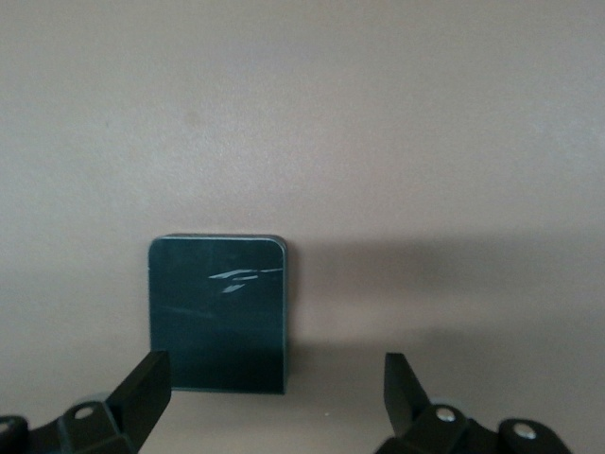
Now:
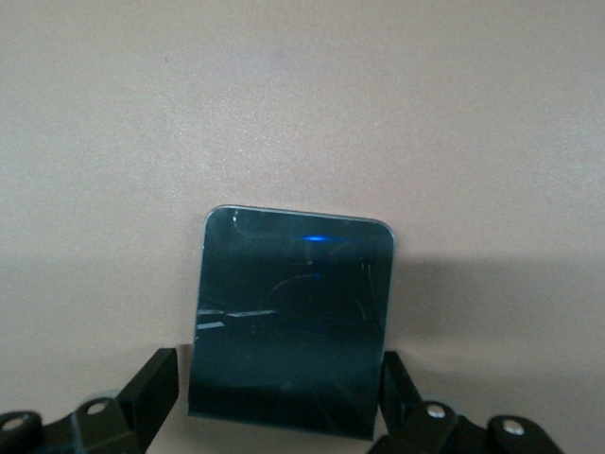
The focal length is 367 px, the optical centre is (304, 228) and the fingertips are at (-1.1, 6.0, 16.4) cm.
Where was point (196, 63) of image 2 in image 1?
[130, 125]
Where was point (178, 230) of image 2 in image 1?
[131, 253]
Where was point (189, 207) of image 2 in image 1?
[137, 235]
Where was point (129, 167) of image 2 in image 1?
[87, 208]
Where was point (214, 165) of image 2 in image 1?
[151, 201]
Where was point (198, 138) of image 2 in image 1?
[138, 182]
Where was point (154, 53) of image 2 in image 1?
[98, 119]
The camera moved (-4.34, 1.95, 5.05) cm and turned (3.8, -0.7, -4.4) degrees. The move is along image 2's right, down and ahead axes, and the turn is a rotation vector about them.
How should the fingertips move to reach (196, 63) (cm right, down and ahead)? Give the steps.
In image 1: (130, 125)
Lens distortion: small
With the camera's turn undone = (130, 125) rotated by (-3.8, 0.7, 4.4) degrees = (146, 139)
Disparity in y = 139 - 63 = 76 px
Pixels from centre = 139 - 228 = -89 px
Depth = (focal length * move down - pixels from centre * move ahead) / disparity = (367 * 1.95 - (-89) * 5.05) / 76 = (715.65 - (-449.45)) / 76 = 1165.1 / 76 = 15.3 cm
Right of the camera = (x - centre x) * depth / focal length = (196 - 304) * 15.3 / 367 = -4.5 cm
Down from the camera = (y - centre y) * depth / focal length = (63 - 228) * 15.3 / 367 = -6.9 cm
From the fingertips = (right, down, depth) - fingertips = (-4.5, -6.9, 15.3) - (-1.1, 6.0, 16.4) = (-3.4, -12.9, -1.1) cm
Between the fingers? no
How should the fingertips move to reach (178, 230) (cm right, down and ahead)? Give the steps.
In image 1: (131, 253)
Lens distortion: small
With the camera's turn undone = (131, 253) rotated by (-3.8, 0.7, 4.4) degrees = (133, 264)
Disparity in x = 133 - 178 = -45 px
Pixels from centre = 133 - 304 = -171 px
Depth = (focal length * move right - pixels from centre * move ahead) / disparity = (367 * (-4.34) - (-171) * 5.05) / (-45) = (-1592.78 - (-863.55)) / (-45) = -729.23 / (-45) = 16.2 cm
Right of the camera = (x - centre x) * depth / focal length = (178 - 304) * 16.2 / 367 = -5.6 cm
Down from the camera = (y - centre y) * depth / focal length = (230 - 228) * 16.2 / 367 = 0.1 cm
From the fingertips = (right, down, depth) - fingertips = (-5.6, 0.1, 16.2) - (-1.1, 6.0, 16.4) = (-4.5, -5.9, -0.2) cm
Between the fingers? no
